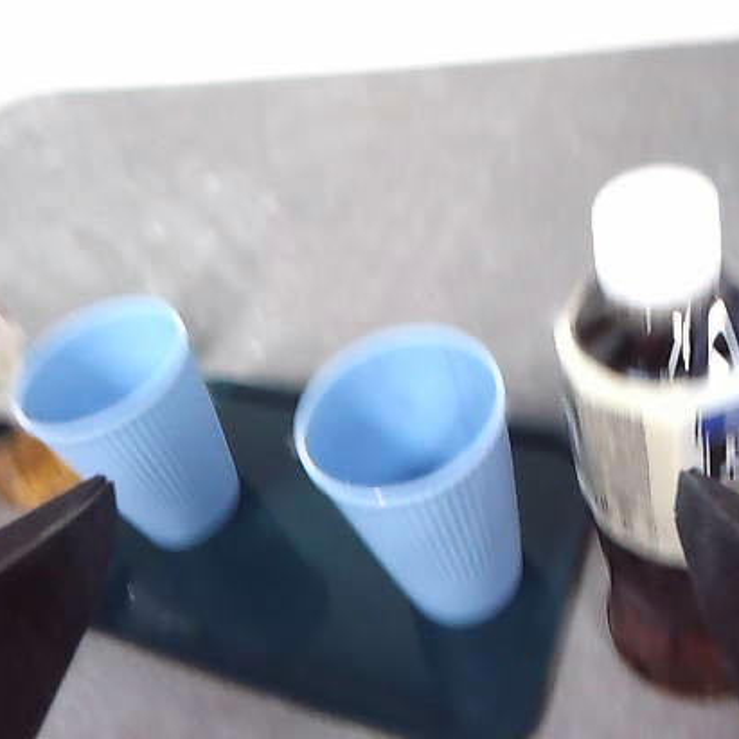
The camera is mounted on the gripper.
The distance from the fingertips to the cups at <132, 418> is 10.1in.
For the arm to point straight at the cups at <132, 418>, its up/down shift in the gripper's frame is 4.0in down.
